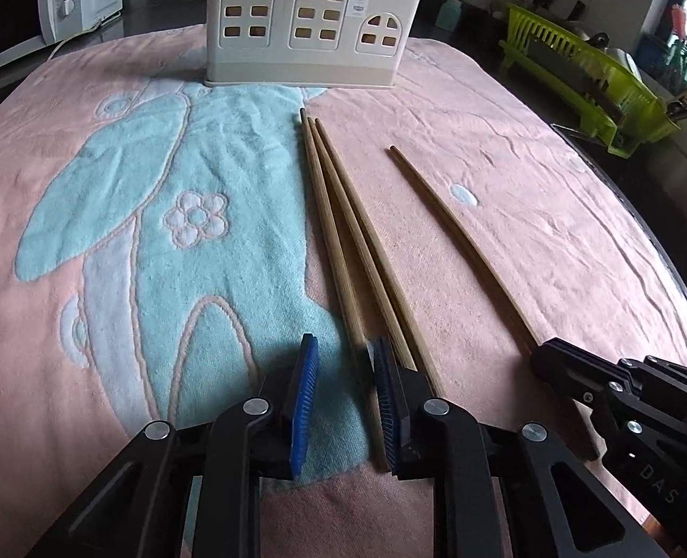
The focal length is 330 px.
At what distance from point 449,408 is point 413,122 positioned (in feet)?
0.804

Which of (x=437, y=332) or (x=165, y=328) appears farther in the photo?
(x=437, y=332)

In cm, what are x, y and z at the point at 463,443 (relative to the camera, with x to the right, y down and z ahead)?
(2.7, 3.8, 6.5)

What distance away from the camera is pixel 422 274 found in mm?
165

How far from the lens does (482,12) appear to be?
734mm

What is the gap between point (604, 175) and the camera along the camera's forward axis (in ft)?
1.217

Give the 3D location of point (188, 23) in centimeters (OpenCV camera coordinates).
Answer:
(-29.6, -47.3, 41.9)

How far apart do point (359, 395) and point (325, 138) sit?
0.168 meters

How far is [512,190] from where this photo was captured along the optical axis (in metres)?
0.233

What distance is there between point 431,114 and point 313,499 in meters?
0.300

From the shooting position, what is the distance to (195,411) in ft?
0.356

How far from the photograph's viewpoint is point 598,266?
203mm

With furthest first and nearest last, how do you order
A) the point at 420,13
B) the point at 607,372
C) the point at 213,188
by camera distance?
the point at 420,13 → the point at 213,188 → the point at 607,372

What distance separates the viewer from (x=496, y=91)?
39.2cm

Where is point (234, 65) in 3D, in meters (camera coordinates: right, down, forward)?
(-0.098, -0.188, 0.234)

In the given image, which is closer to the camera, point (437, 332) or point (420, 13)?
point (437, 332)

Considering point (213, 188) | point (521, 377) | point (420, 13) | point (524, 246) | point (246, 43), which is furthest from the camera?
point (420, 13)

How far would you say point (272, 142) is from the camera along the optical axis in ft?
0.667

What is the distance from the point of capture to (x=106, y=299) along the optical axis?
0.122 metres

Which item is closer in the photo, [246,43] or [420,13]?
[246,43]

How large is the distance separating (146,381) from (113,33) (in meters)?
0.825

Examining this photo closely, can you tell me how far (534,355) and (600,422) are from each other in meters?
0.052

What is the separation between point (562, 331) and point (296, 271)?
156 mm
